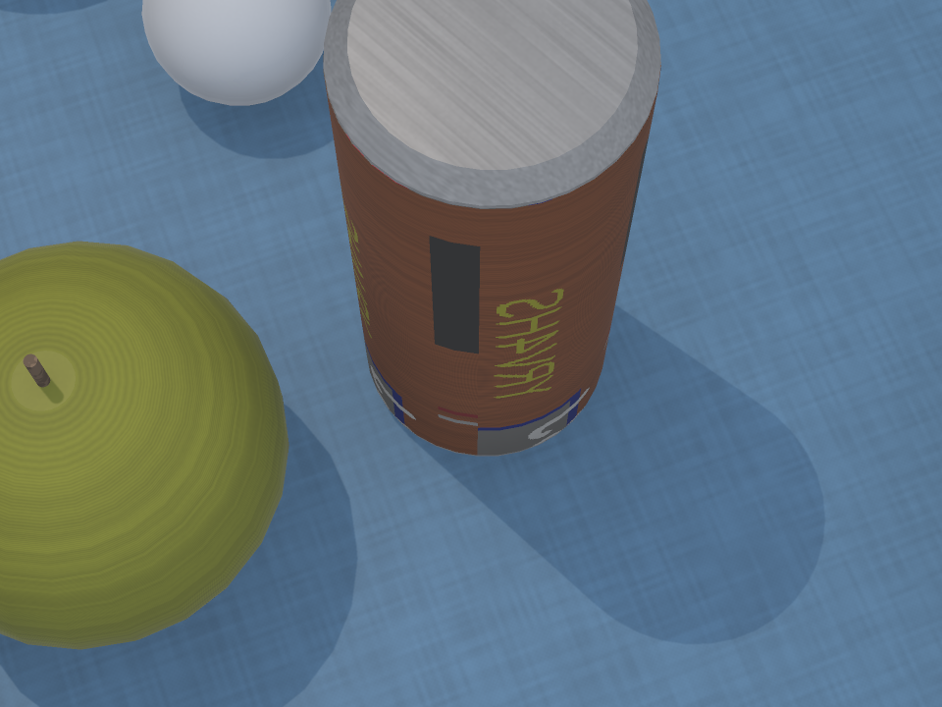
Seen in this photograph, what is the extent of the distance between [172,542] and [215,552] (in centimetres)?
1.1

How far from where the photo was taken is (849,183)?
41.6 centimetres

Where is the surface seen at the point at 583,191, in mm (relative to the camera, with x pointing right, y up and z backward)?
(17, 25, -275)

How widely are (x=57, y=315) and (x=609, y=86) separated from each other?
0.379ft

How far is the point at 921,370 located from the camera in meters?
0.400

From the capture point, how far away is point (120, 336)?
1.067 ft

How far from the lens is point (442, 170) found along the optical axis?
0.882 ft

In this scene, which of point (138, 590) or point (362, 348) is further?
point (362, 348)

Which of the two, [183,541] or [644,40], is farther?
[183,541]

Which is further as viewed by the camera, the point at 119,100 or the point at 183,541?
the point at 119,100

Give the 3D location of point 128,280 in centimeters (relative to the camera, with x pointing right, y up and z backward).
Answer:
(-6.4, 1.4, -33.4)

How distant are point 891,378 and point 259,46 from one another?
6.23 inches

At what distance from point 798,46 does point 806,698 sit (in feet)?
0.513

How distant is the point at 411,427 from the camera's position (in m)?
0.387

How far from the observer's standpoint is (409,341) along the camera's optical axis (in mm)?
335

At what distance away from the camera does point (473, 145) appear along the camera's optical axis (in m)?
0.269

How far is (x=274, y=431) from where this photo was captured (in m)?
0.345

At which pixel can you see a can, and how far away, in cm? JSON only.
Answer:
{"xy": [489, 201], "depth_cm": 27.0}
